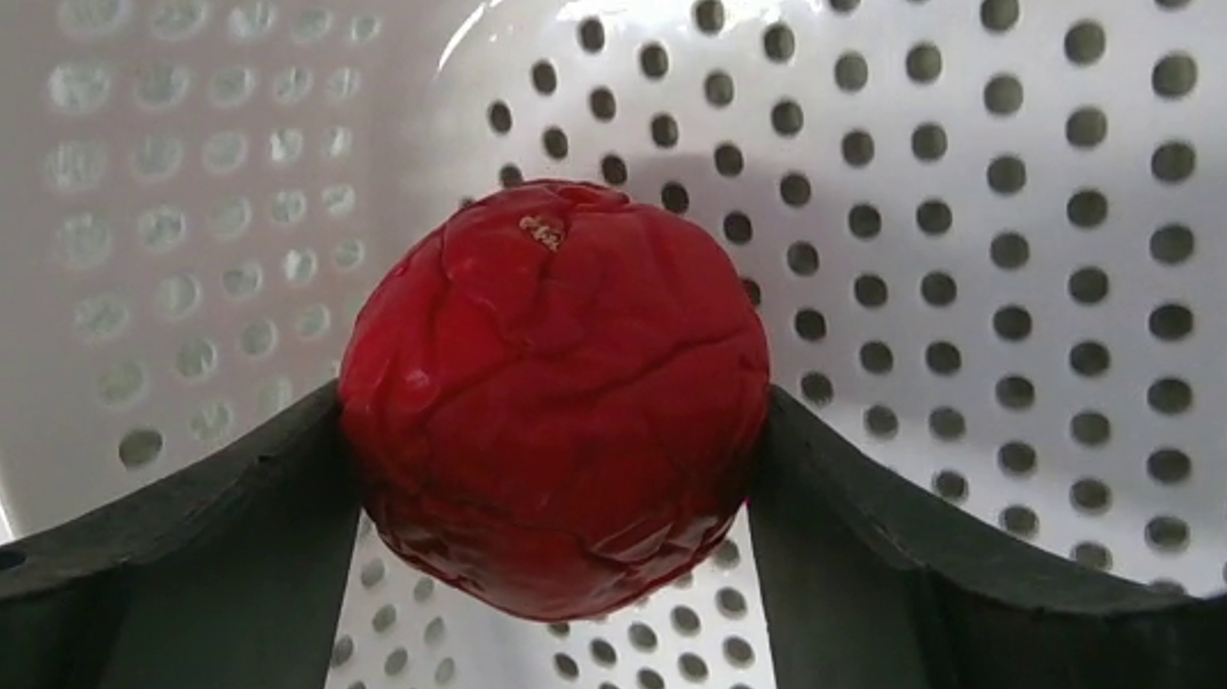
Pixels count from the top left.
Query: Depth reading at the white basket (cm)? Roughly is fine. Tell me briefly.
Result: Maybe 13cm.
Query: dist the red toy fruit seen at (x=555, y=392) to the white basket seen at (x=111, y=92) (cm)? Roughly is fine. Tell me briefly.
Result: Somewhere around 8cm.
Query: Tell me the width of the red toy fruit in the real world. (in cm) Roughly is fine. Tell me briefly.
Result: Just about 6cm.
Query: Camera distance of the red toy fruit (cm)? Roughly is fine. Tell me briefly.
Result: Close to 11cm.
